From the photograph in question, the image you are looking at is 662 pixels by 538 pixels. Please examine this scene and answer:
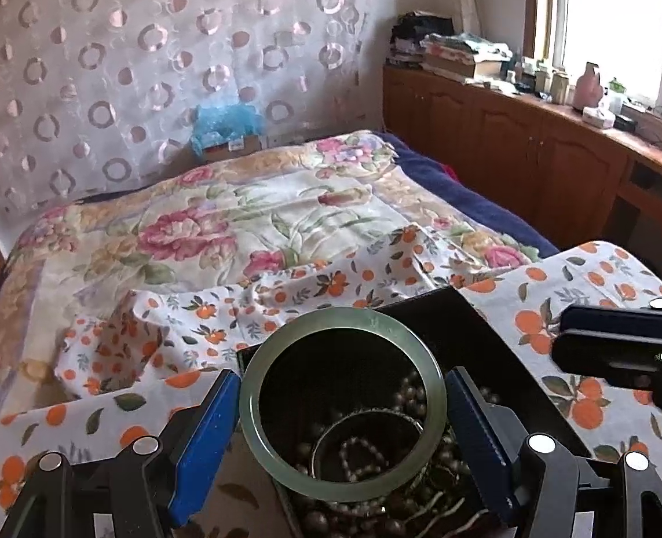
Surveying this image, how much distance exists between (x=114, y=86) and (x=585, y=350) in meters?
1.952

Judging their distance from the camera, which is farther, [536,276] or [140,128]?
[140,128]

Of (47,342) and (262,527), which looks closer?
(262,527)

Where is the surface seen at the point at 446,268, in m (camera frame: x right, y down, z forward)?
(0.202, -0.002, 0.603)

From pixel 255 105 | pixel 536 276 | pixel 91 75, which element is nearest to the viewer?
pixel 536 276

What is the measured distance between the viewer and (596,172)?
98.5 cm

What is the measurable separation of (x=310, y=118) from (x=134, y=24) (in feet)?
3.700

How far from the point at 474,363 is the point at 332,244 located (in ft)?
2.102

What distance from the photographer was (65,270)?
0.776 m

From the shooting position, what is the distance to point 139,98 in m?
1.459

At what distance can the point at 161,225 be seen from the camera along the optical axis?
94.1 centimetres

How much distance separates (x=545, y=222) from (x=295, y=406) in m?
1.458

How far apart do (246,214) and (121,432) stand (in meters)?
0.818

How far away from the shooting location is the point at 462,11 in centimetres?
148.8

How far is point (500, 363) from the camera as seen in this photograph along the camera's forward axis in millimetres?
166

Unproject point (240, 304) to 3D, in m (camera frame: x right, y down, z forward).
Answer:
(-0.169, 0.065, 0.650)

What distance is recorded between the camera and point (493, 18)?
146.2 centimetres

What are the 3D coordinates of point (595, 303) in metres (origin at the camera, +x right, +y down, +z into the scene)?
(0.238, 0.029, 0.257)

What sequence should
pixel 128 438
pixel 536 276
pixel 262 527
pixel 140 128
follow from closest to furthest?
pixel 262 527 → pixel 128 438 → pixel 536 276 → pixel 140 128

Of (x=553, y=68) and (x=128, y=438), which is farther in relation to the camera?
(x=553, y=68)

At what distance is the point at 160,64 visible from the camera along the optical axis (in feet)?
4.646

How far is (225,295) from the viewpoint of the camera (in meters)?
0.674

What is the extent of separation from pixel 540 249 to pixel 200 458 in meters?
0.915
